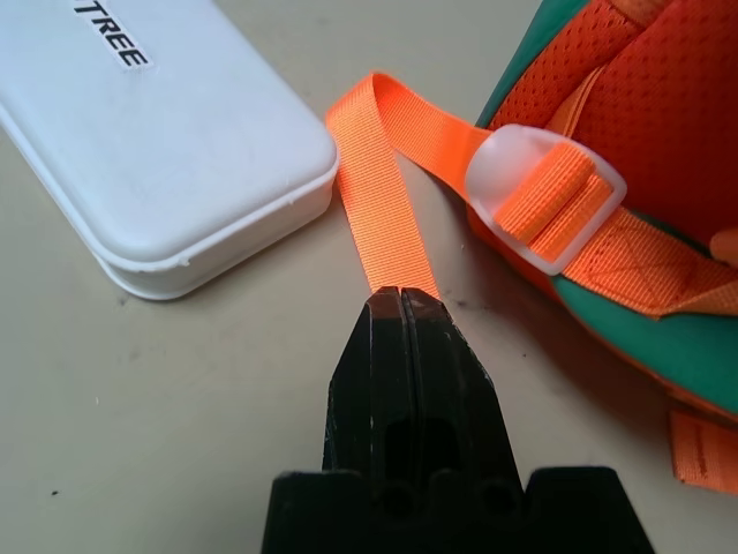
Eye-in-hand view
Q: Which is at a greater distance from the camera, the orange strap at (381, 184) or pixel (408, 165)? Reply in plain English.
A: Pixel (408, 165) is deeper.
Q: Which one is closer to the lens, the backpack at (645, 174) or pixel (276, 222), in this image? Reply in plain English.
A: The backpack at (645, 174), it seems.
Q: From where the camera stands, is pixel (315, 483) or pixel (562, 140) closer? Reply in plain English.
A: The closer one is pixel (315, 483).
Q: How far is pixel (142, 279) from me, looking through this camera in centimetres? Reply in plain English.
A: Looks like 14.1 cm.
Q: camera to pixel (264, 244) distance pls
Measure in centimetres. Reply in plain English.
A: I'd estimate 16.8 cm.
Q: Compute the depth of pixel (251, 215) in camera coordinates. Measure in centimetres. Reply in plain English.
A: The depth is 15.2 cm.
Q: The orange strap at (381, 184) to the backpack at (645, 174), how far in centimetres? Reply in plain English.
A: About 8.8 cm apart.
